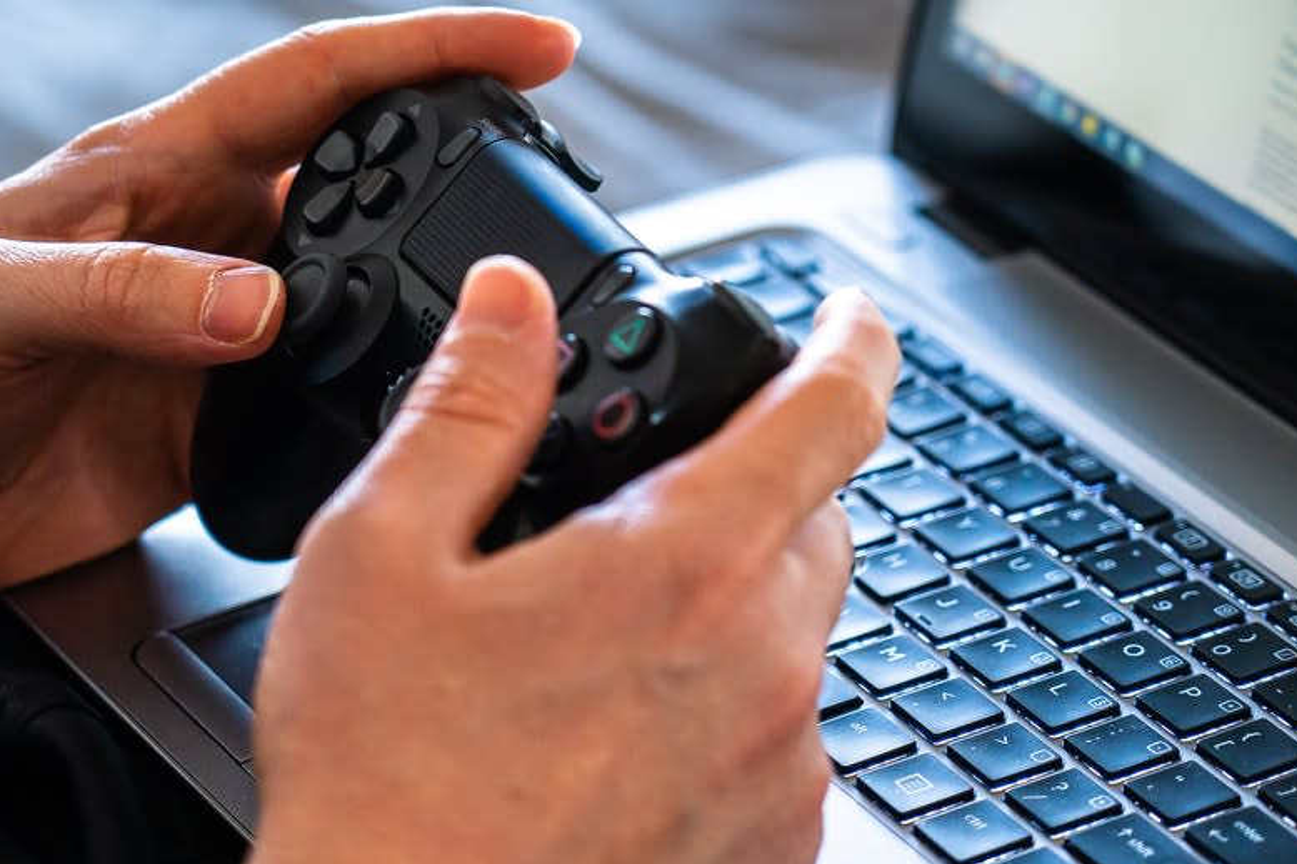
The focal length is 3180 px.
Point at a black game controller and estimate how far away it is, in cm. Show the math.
Pixel: (405, 296)
Edges: (214, 372), (747, 301)
Size in the image = √((747 - 214)² + (372 - 301)²) = 538 px
Physical size ≈ 12.7 cm
Depth = focal length × physical size / size in the image = 3180 × 12.7 / 538 = 75.1 cm
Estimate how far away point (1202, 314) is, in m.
0.922
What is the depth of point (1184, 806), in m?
0.751
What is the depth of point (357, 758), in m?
0.650
